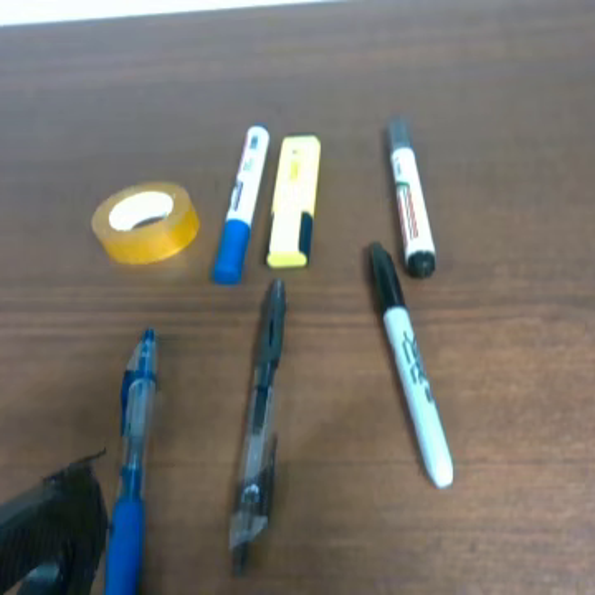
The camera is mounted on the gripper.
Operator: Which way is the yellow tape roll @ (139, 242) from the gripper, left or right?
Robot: Left.
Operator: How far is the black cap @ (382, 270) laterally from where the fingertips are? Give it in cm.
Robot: 0.6 cm right.
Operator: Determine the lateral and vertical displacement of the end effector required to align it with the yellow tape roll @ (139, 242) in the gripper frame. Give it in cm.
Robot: 13.1 cm left and 2.7 cm down.
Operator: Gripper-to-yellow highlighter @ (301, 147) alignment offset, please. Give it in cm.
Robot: 4.6 cm left and 1.3 cm up.
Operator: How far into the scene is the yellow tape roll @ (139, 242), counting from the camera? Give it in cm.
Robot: ~30.3 cm.
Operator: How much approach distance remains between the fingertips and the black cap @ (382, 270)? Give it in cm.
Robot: ~19.2 cm.
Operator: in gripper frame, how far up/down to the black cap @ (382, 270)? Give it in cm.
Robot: 3.4 cm down.
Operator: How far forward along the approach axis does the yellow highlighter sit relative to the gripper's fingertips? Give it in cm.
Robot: ~28.7 cm.
